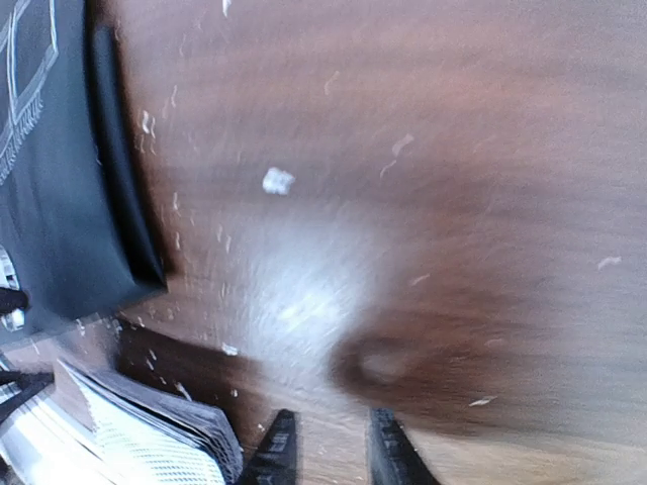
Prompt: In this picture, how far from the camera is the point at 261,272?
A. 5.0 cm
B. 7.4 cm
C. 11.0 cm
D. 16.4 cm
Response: C

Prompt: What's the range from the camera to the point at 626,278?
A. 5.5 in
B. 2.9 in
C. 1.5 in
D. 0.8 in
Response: B

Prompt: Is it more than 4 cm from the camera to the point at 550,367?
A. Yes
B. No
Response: A

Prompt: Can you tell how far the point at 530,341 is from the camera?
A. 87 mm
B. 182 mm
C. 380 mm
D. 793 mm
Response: A

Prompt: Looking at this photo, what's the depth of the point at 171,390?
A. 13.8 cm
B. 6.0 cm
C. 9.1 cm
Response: A

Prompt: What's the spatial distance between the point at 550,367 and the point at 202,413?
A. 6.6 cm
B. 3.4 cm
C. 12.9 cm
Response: C

